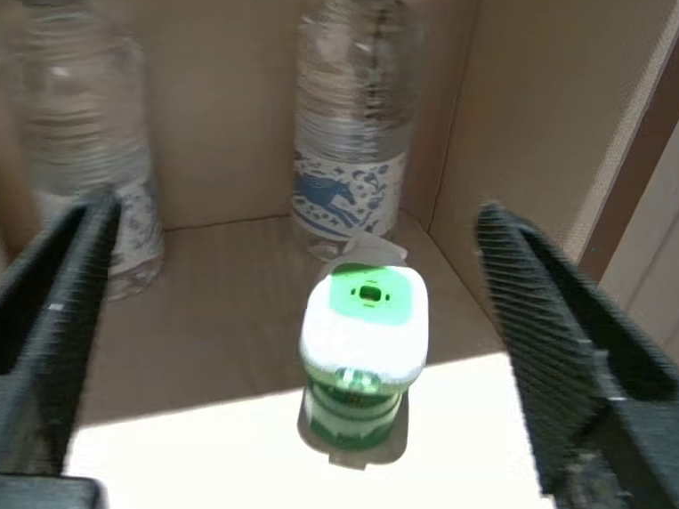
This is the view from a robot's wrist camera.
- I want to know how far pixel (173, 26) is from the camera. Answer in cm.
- It's roughly 32.5 centimeters from the lens.
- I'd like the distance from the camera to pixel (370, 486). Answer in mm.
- The depth is 257 millimeters.
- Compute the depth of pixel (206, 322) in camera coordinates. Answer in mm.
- Its depth is about 332 millimeters.
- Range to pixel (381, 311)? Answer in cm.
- About 22.4 centimeters from the camera.
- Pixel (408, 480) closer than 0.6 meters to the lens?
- Yes.
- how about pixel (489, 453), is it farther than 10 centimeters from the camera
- Yes.
